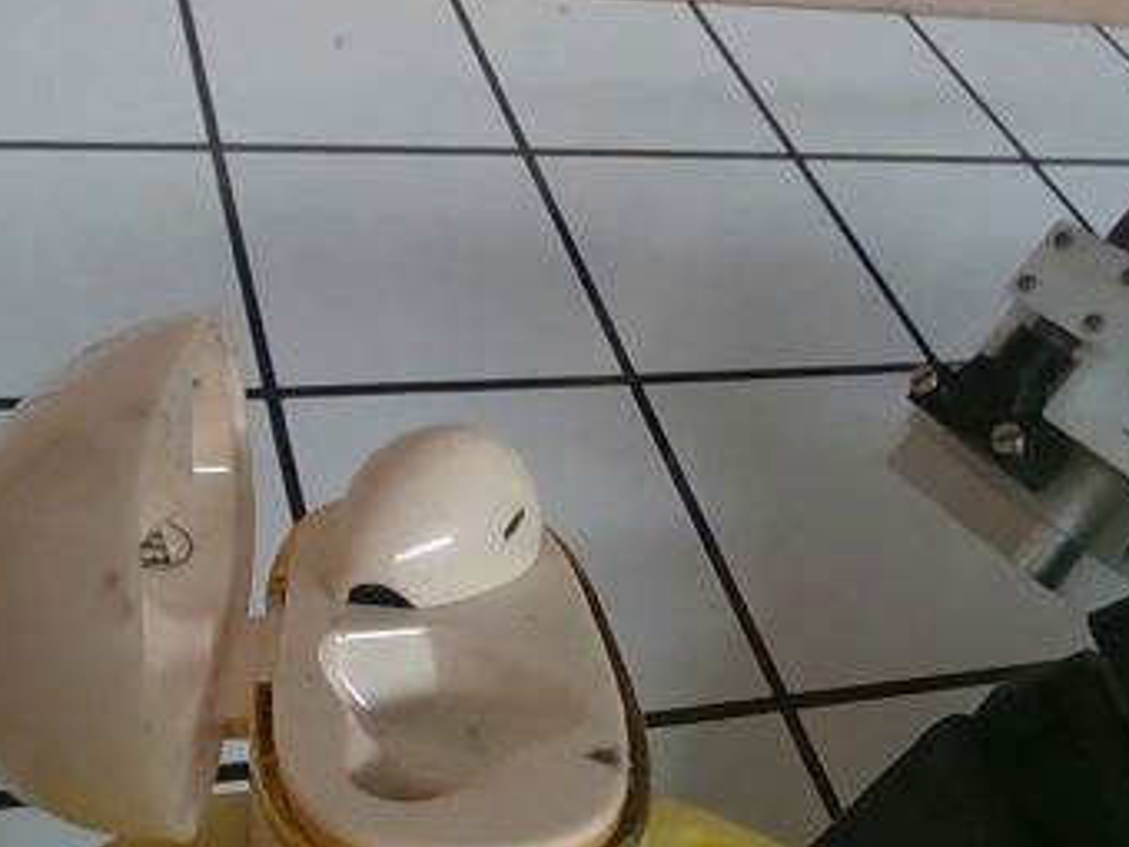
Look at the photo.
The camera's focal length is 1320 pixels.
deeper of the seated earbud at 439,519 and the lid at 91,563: The seated earbud.
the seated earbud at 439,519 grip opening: 1.5 cm.
